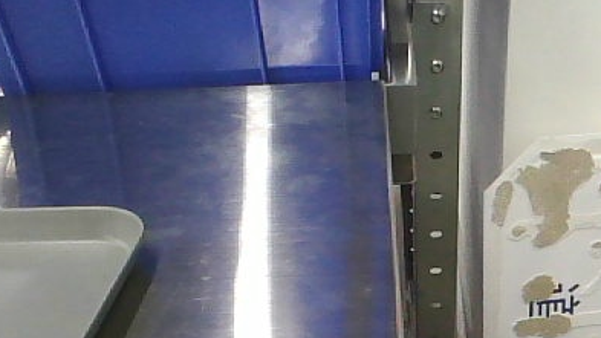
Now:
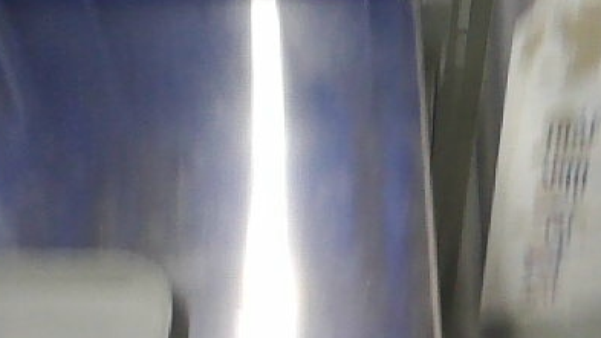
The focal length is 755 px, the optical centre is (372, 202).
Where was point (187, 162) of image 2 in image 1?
[171, 170]
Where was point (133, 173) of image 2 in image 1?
[122, 176]
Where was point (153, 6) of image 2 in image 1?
[159, 93]
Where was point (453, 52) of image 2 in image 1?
[428, 197]
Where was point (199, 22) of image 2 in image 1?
[197, 100]
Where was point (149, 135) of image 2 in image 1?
[140, 156]
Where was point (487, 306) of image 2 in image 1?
out of view
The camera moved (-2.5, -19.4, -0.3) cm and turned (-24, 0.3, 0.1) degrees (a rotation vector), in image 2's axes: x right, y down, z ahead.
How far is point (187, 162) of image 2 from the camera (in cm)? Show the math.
In image 1: (171, 170)
Lens distortion: small
Without the rotation = (171, 170) rotated by (24, -0.3, -0.1) degrees = (143, -173)
Shift in y = -173 − 162 = -335 px
Pixels from centre = -173 − 202 = -375 px
Depth = (focal length × move down − pixels from centre × move ahead) ÷ shift = (755 × (-19.4) − (-375) × (-0.3)) ÷ (-335) = (-14647 − 112.5) ÷ (-335) = -14759.5 ÷ (-335) = 44.1 cm
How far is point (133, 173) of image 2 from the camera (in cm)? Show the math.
In image 1: (122, 176)
Lens distortion: small
Without the rotation = (122, 176) rotated by (24, -0.3, -0.1) degrees = (89, -166)
Shift in y = -166 − 173 = -339 px
Pixels from centre = -166 − 202 = -368 px
Depth = (focal length × move down − pixels from centre × move ahead) ÷ shift = (755 × (-19.4) − (-368) × (-0.3)) ÷ (-339) = (-14647 − 110.4) ÷ (-339) = -14757.4 ÷ (-339) = 43.5 cm
